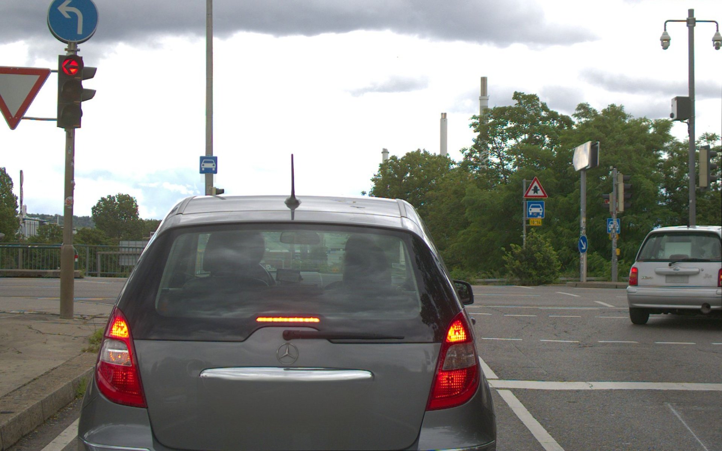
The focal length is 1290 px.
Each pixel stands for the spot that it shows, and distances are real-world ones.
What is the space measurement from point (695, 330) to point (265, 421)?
1374 centimetres

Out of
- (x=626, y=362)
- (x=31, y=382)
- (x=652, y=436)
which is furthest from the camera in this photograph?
(x=626, y=362)

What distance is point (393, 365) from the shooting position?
16.6 ft

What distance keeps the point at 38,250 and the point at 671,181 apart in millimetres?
29256

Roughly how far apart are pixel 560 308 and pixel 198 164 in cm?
2405

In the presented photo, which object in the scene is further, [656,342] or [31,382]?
[656,342]

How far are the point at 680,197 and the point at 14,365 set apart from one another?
47343mm

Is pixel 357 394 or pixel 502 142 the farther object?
pixel 502 142

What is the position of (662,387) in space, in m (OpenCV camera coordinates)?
(2.71, 1.47, 11.49)

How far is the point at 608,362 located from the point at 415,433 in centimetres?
872

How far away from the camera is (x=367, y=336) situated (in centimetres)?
511

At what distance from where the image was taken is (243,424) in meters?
5.07

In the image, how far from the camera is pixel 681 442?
8.66 meters

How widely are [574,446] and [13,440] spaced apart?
3524mm

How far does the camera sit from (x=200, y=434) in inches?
199

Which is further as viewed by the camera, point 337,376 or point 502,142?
point 502,142

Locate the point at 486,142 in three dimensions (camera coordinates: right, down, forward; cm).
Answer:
(737, -449, 7414)

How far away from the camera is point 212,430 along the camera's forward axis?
5057mm

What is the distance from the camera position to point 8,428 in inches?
305

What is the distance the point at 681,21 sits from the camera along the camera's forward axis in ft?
96.8

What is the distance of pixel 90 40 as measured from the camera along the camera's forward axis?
15308mm

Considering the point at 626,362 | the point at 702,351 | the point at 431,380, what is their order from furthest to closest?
1. the point at 702,351
2. the point at 626,362
3. the point at 431,380

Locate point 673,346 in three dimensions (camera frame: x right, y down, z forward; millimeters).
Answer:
(3763, 1489, 15382)
